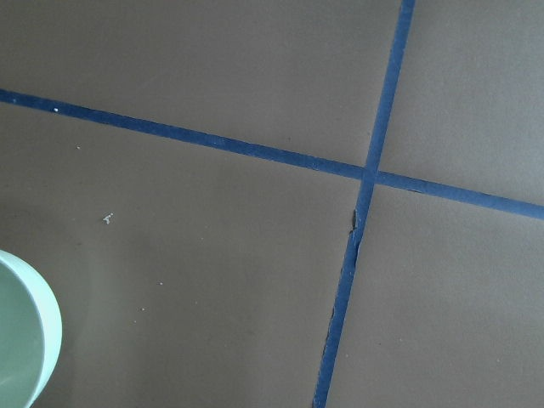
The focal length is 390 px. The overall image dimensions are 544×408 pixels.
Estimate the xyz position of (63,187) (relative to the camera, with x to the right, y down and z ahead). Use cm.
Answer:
(-16.7, -1.2, 31.2)

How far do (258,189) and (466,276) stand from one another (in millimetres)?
173

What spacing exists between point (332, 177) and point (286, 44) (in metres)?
0.110

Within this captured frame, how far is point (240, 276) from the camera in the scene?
1.007ft

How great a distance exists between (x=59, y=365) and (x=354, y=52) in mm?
339

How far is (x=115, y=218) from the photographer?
0.311 metres

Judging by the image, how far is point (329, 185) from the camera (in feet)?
1.001

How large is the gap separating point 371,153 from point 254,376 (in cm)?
19.5

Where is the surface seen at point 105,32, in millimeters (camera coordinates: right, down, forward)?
(-133, -135, 312)

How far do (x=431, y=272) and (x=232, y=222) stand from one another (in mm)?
158

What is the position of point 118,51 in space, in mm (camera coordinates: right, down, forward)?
(-123, -120, 312)

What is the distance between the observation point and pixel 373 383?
0.993 feet

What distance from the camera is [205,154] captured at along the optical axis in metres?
0.309

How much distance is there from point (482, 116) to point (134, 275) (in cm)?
29.7

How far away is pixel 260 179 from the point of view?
0.307 meters

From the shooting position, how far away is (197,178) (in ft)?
1.013

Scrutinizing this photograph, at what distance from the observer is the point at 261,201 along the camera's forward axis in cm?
30.7

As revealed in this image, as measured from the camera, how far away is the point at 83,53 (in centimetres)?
31.3
